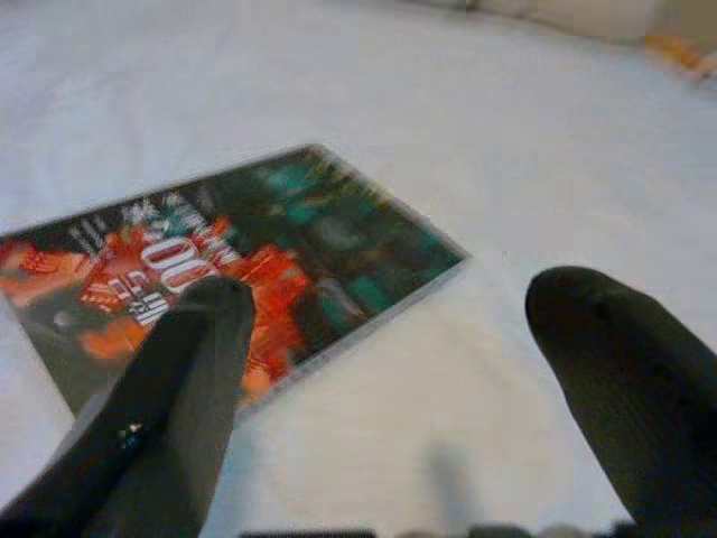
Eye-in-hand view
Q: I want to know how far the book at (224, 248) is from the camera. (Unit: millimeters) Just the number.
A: 235
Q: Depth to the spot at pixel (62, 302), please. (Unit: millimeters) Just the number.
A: 195
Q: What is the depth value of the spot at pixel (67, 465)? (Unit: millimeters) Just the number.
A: 53
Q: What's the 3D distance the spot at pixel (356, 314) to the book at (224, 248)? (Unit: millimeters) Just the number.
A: 76
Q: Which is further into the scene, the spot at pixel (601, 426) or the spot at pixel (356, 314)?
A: spot at pixel (356, 314)
